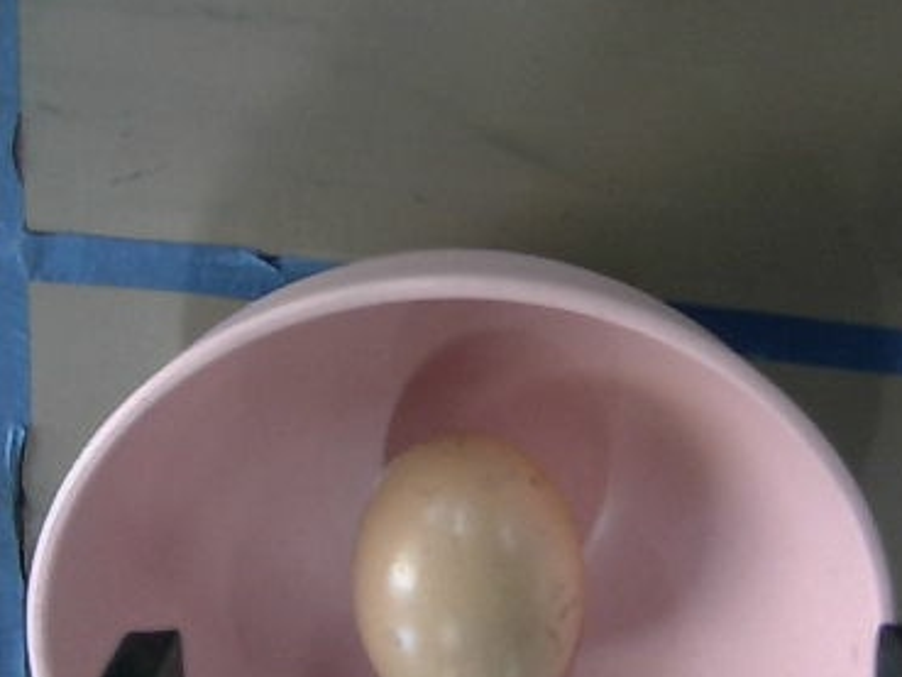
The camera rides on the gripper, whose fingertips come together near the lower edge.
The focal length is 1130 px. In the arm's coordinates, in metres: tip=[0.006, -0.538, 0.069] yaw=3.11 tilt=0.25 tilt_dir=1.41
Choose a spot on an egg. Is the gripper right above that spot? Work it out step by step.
Egg: pixel (468, 565)
Where the gripper would land: (512, 509)
Error right in the image ≈ -0.008 m
Error up in the image ≈ -0.007 m
Image right, in the arm's axes = (cos(yaw), sin(yaw)) = (cos(3.11), sin(3.11)) = (-1.000, 0.032)
Image up, in the arm's axes = (-sin(yaw), cos(yaw)) = (-0.032, -1.000)
Move = error right * image right + error up * image up = -0.008 * (-1.000, 0.032) + (-0.007) * (-0.032, -1.000) = (0.008, 0.007) m
Goal = tip + move = (0.006, -0.538) + (0.008, 0.007) = (0.014, -0.531) m
Length of the move = sqrt(0.008^2 + 0.007^2) = 0.011 m
Lined up (within 0.02 m)? 0.011 < 0.02, so yes
